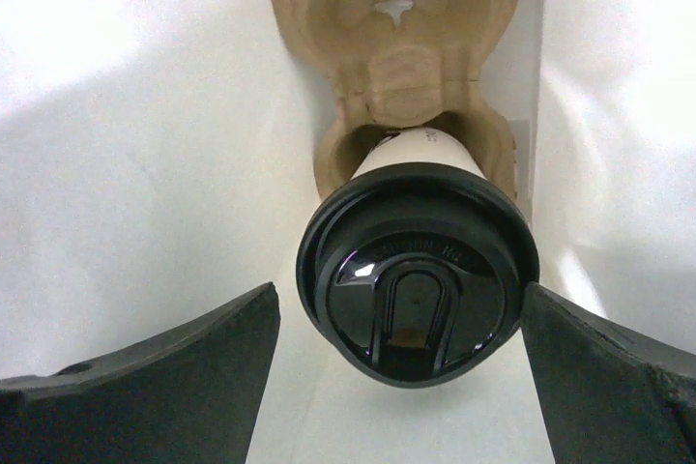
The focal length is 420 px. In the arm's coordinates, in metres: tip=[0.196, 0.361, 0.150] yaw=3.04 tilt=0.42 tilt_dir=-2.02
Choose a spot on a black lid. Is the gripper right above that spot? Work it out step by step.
Black lid: at (419, 265)
Where the gripper would land: (399, 288)
Offset right in the image ≈ 0.005 m
Offset up in the image ≈ 0.017 m
Image right, in the arm's axes = (cos(yaw), sin(yaw)) = (cos(3.04), sin(3.04)) = (-0.995, 0.101)
Image up, in the arm's axes = (-sin(yaw), cos(yaw)) = (-0.101, -0.995)
Move = offset right · image right + offset up · image up = 0.005 · (-0.995, 0.101) + 0.017 · (-0.101, -0.995) = (-0.007, -0.016) m
Target = tip + move = (0.196, 0.361) + (-0.007, -0.016) = (0.189, 0.345) m
Length of the move = √((-0.007)² + (-0.016)²) = 0.017 m
Lined up (within 0.02 m)? 0.017 < 0.02, so yes
